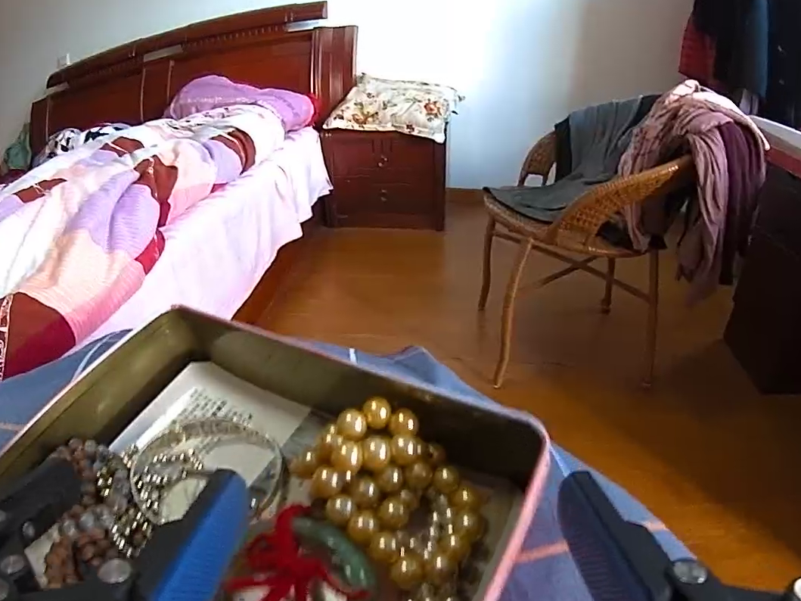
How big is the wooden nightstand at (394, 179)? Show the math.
True size ≈ 49.2 cm
Opposite edges: (330, 177), (445, 181)
Size in pixels = √((445 - 330)² + (181 - 177)²) = 115 px
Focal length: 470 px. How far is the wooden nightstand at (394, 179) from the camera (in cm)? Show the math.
Depth = focal length · true size / size in pixels = 470 · 49.2 / 115 = 201.1 cm
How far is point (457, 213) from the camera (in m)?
2.17
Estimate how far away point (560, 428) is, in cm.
105.0
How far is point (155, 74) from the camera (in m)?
1.80
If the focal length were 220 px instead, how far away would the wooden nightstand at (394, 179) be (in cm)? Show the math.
Depth = focal length · true size / size in pixels = 220 · 49.2 / 115 = 94.1 cm
